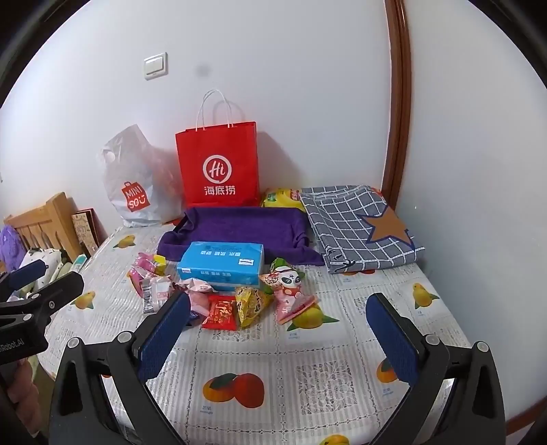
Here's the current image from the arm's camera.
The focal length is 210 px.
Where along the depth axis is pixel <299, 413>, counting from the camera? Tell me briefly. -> Its depth is about 19cm.
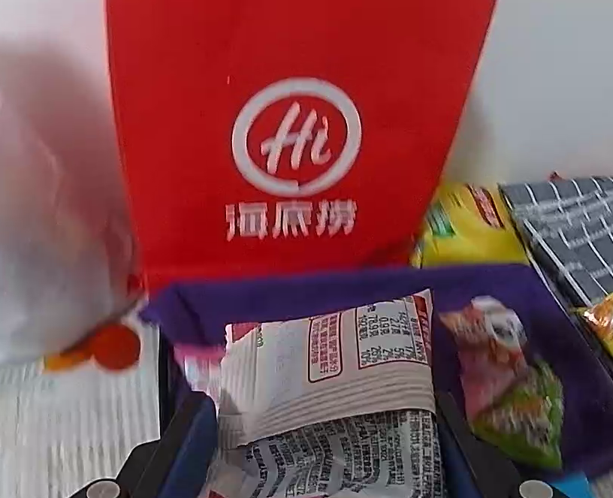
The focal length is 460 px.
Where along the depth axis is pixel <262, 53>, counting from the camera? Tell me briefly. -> Its depth is about 25cm.
